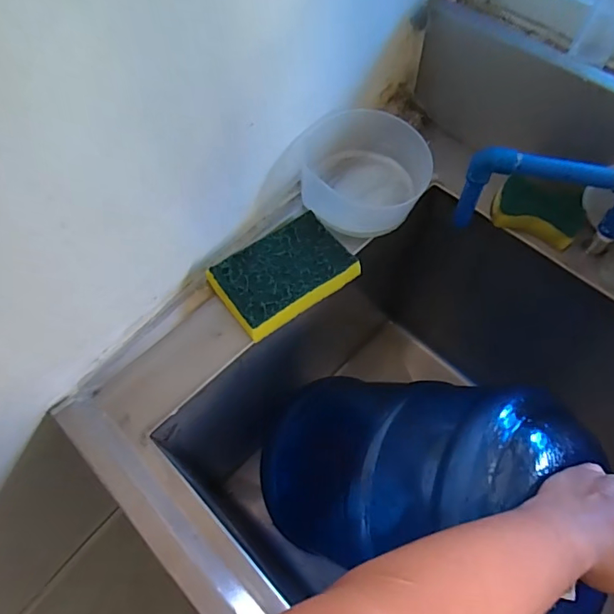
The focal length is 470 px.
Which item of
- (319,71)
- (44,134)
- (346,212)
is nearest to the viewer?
(44,134)

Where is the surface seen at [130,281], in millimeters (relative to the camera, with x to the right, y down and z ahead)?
(-174, -25, 460)

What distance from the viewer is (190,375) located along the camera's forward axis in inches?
18.47

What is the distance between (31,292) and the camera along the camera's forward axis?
37.3 centimetres

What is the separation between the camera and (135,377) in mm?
486

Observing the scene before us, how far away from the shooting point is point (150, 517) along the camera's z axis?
405 mm

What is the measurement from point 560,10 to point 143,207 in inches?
20.34

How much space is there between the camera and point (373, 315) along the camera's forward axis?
0.925 meters

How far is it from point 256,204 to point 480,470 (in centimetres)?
36.6

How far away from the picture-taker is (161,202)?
42.2cm

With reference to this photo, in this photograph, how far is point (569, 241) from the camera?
546 mm

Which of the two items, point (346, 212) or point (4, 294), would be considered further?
point (346, 212)

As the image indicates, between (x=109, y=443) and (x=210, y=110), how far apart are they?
326 millimetres

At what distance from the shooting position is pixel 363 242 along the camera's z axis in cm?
57.7

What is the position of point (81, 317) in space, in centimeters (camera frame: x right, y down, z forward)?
(-20.8, 1.0, 43.2)

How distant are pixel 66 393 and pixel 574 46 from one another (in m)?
0.654

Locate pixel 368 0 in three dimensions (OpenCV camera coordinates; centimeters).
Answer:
(6.7, -33.4, 50.9)

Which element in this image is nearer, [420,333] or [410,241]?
[410,241]

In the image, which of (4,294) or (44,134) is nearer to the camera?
(44,134)

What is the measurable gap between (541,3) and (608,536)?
1.848 feet

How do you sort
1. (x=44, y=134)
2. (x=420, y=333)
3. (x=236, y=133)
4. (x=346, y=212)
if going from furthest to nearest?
(x=420, y=333) → (x=346, y=212) → (x=236, y=133) → (x=44, y=134)

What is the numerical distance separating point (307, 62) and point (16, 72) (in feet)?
0.964

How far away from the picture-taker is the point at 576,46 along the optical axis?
516 mm
